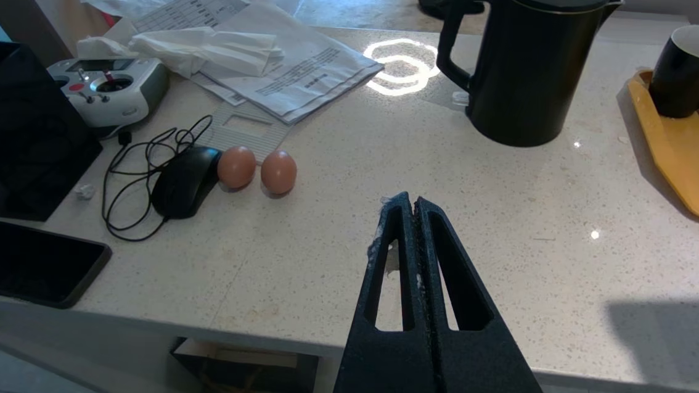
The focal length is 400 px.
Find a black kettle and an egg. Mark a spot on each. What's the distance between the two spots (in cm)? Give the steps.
Black kettle: at (540, 29), depth ≈ 43.6 cm
Egg: at (277, 173), depth ≈ 48.6 cm
Difference in the image plane ≈ 33.6 cm
Depth difference = 48.6 - 43.6 = 5.0 cm
Straight-line distance = √(difference in the image plane² + depth difference²) = √(33.6² + 5.0²) = 34.0 cm
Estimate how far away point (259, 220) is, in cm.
48.5
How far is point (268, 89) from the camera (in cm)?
63.7
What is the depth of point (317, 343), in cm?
39.4
